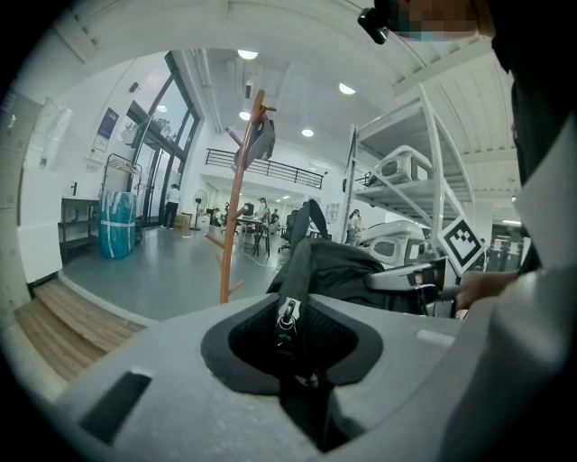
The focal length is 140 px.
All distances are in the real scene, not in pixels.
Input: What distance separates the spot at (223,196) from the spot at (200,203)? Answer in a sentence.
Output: The spot at (223,196) and the spot at (200,203) are 197 centimeters apart.
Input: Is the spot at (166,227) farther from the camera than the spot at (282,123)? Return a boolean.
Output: False
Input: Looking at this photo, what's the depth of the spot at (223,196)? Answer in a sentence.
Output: The camera is separated from the spot at (223,196) by 616 centimeters.
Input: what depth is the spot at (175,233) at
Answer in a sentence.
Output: The spot at (175,233) appears at a camera distance of 320 centimeters.
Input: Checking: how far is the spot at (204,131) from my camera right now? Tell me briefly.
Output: The depth at the spot at (204,131) is 437 centimeters.
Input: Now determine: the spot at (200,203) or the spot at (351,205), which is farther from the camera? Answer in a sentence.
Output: As for the spot at (200,203) and the spot at (351,205), the farther away is the spot at (200,203).
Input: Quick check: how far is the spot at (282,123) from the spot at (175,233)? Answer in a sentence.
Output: Measured point to point, the spot at (282,123) and the spot at (175,233) are 572 centimeters apart.
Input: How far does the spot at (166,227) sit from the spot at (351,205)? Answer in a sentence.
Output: Measured point to point, the spot at (351,205) and the spot at (166,227) are 512 centimeters apart.
